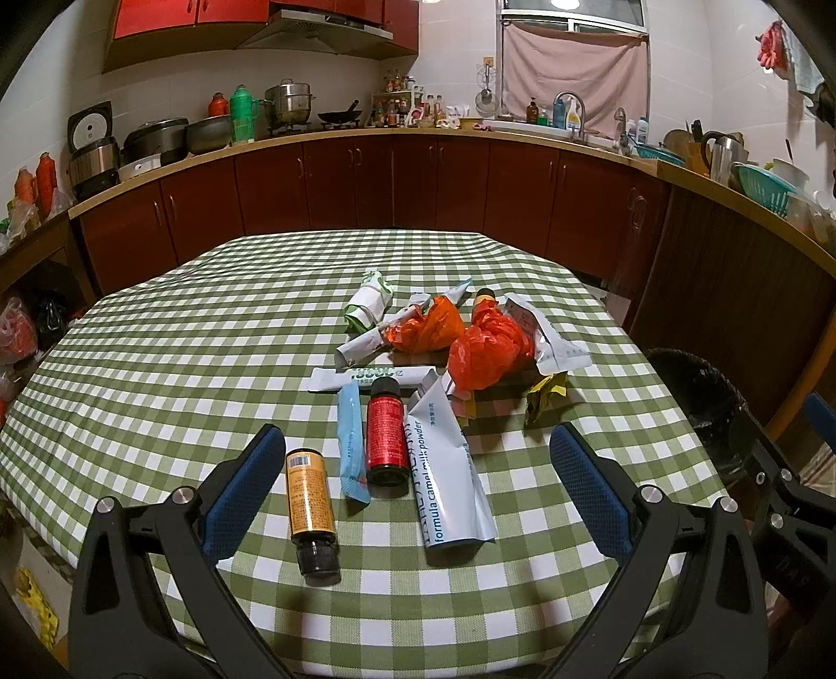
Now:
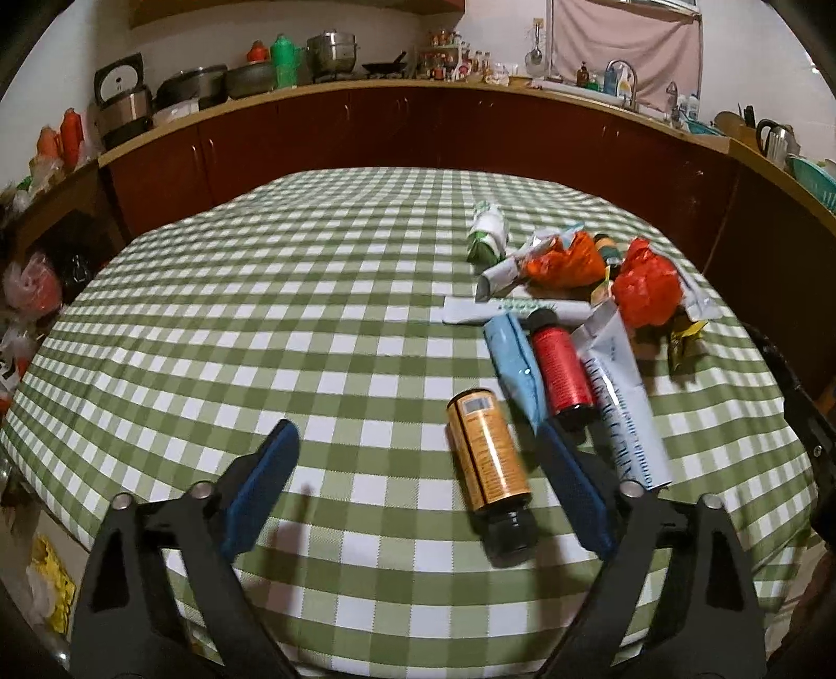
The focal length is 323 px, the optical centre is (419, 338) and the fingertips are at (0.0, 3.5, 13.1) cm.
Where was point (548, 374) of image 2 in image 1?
[372, 437]
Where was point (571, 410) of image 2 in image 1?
[380, 468]
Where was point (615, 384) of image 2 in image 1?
[425, 446]
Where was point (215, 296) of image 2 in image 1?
[152, 365]
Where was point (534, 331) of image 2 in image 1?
[372, 397]
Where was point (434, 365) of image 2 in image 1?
[293, 427]
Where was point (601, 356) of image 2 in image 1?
[419, 421]
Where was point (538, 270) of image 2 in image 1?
[393, 339]
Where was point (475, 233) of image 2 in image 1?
[347, 307]
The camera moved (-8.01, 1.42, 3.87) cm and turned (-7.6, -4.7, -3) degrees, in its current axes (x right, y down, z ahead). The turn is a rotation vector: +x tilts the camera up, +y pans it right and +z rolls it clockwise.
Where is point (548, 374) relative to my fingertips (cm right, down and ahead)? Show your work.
Same point in image 1: (372, 437)
Lens distortion: small
Without the rotation = (372, 437) rotated by (7.6, 4.7, 3) degrees = (396, 389)
Disparity in x = 396 - 548 = -152 px
Pixels from centre = 396 - 419 = -23 px
Depth = (focal length · move right - pixels from centre · move ahead) / disparity = (323 · (-8.01) - (-23) · 3.87) / (-152) = (-2587.23 - (-89.01)) / (-152) = -2498.22 / (-152) = 16.4 cm
Right of the camera ≈ 7.0 cm
Down from the camera ≈ 2.0 cm
From the fingertips = (right, down, depth) - fingertips = (7.0, 2.0, 16.4) - (0.0, 3.5, 13.1) = (7.0, -1.5, 3.3) cm
Between the fingers? no
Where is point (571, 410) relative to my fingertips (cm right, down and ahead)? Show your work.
Same point in image 1: (380, 468)
Lens distortion: too large to triangulate
Depth ≈ 14.0 cm
Right of the camera ≈ 7.3 cm
Down from the camera ≈ 3.4 cm
From the fingertips = (right, down, depth) - fingertips = (7.3, 3.4, 14.0) - (0.0, 3.5, 13.1) = (7.3, -0.1, 0.9) cm
Between the fingers? no
